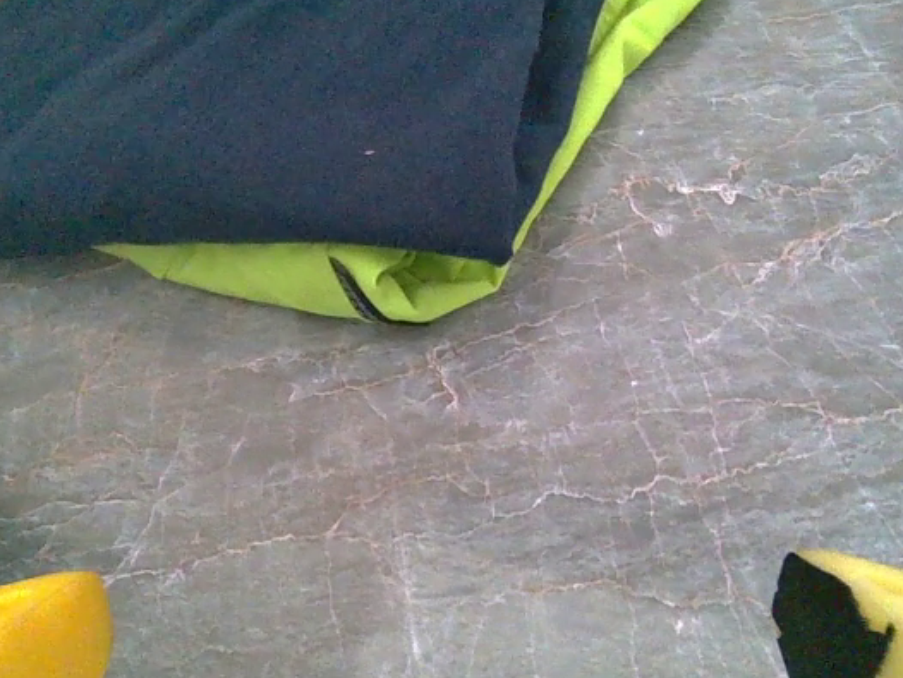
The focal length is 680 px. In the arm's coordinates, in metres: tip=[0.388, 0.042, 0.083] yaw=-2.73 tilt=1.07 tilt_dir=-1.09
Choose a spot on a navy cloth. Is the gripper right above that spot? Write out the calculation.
Navy cloth: pixel (234, 81)
Spot straight below the gripper: (482, 674)
Error right in the image ≈ -0.064 m
Error up in the image ≈ 0.156 m
Image right, in the arm's axes = (cos(yaw), sin(yaw)) = (cos(-2.73), sin(-2.73)) = (-0.916, -0.400)
Image up, in the arm's axes = (-sin(yaw), cos(yaw)) = (0.400, -0.916)
Move = error right × image right + error up × image up = -0.064 × (-0.916, -0.400) + 0.156 × (0.400, -0.916) = (0.121, -0.117) m
Target = tip + move = (0.388, 0.042) + (0.121, -0.117) = (0.509, -0.075) m
Length of the move = √(0.121² + (-0.117)²) = 0.168 m
Lined up (within 0.02 m)? 0.168 ≥ 0.02, so no
